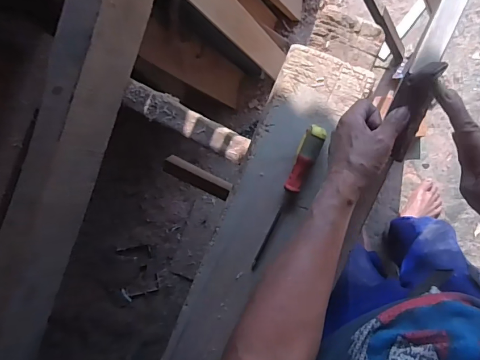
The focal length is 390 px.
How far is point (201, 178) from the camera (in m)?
0.813
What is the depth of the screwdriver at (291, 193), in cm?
59.6
